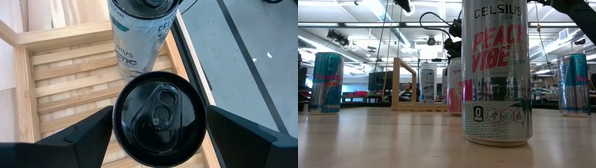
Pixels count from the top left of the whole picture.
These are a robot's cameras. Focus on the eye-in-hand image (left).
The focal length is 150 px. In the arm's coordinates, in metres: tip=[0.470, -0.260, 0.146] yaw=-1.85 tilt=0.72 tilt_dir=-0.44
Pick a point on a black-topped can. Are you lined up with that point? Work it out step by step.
Black-topped can: at (159, 122)
Going straight down, the gripper lands at: (162, 111)
Gap right in the image ≈ -0.004 m
Gap up in the image ≈ -0.009 m
Image right, in the arm's axes = (cos(yaw), sin(yaw)) = (cos(-1.85), sin(-1.85)) = (-0.276, -0.961)
Image up, in the arm's axes = (-sin(yaw), cos(yaw)) = (0.961, -0.276)
Move = gap right × image right + gap up × image up = -0.004 × (-0.276, -0.961) + (-0.009) × (0.961, -0.276) = (-0.008, 0.006) m
Target = tip + move = (0.470, -0.260) + (-0.008, 0.006) = (0.462, -0.254) m
Length of the move = √((-0.008)² + 0.006²) = 0.010 m
Lined up (within 0.02 m)? 0.010 < 0.02, so yes
